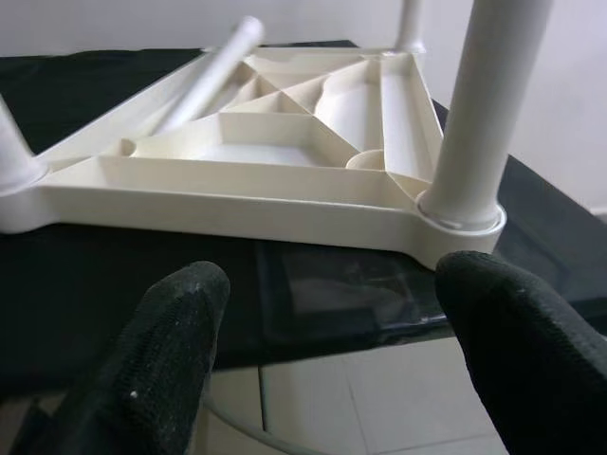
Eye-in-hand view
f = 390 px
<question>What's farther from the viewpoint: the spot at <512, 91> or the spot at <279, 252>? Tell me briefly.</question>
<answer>My answer is the spot at <279, 252>.</answer>
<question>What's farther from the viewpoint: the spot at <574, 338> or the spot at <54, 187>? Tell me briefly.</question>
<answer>My answer is the spot at <54, 187>.</answer>
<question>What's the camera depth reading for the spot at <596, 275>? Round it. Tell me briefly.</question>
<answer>Roughly 23cm from the viewpoint.</answer>
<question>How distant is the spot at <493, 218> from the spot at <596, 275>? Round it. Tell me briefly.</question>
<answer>About 8cm apart.</answer>
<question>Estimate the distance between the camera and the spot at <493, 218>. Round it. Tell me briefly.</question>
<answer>I'd estimate 21cm.</answer>
